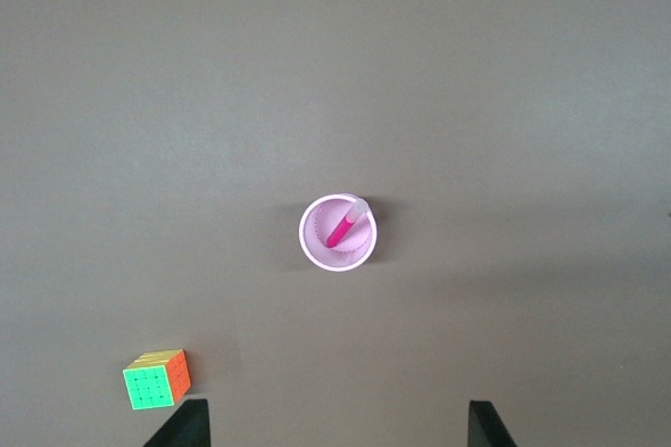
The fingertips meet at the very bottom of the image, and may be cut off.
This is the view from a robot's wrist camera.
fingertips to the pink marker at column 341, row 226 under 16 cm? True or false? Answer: False.
